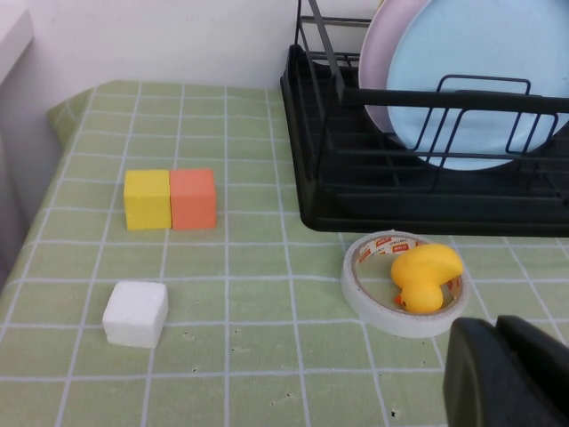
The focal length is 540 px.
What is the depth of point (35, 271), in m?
0.405
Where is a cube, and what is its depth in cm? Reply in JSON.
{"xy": [134, 313], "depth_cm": 35.1}
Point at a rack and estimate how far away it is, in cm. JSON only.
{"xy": [311, 190], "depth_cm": 46.3}
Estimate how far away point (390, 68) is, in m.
0.493
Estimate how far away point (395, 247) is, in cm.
44.6
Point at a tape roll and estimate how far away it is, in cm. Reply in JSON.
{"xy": [364, 298], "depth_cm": 38.8}
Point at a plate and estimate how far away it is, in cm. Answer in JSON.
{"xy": [480, 62], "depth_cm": 49.9}
